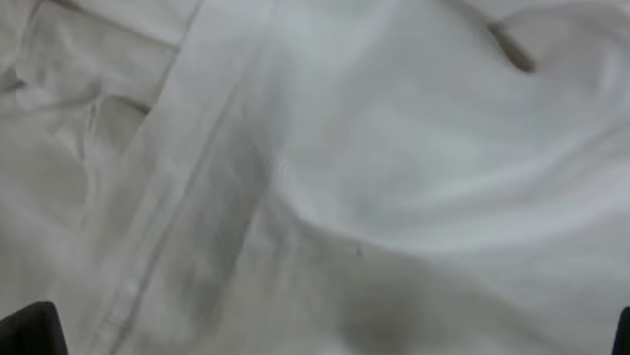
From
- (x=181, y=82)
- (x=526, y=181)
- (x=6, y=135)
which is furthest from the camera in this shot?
(x=6, y=135)

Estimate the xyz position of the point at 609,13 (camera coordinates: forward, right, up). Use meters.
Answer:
(0.155, 0.084, 0.047)

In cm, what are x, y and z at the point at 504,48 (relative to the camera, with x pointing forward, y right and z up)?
(16.5, 5.6, 3.8)

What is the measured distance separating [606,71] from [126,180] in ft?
0.51

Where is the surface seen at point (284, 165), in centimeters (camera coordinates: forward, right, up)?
(19.3, -1.0, 0.4)

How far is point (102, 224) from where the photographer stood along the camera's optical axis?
0.674 feet

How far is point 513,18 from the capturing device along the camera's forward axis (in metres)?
0.16

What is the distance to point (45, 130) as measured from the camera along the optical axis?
212 mm

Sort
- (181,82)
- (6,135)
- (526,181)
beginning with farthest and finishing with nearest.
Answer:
(6,135), (181,82), (526,181)

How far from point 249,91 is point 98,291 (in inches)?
3.45

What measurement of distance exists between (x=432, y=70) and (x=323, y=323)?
0.293 feet

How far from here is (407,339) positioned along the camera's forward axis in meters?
0.19

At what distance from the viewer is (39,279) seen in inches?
8.59

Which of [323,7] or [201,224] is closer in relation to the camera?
[323,7]

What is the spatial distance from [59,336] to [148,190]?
0.336 feet

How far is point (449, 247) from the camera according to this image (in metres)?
0.18

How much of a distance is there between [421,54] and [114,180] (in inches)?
4.44

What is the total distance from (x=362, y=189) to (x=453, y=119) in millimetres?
37

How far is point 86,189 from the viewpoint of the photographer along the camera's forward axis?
0.21 metres

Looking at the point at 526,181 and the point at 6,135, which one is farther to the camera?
the point at 6,135

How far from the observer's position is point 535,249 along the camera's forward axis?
6.82 inches

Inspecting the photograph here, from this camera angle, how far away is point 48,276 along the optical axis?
0.711ft

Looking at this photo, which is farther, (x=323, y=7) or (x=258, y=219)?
(x=258, y=219)
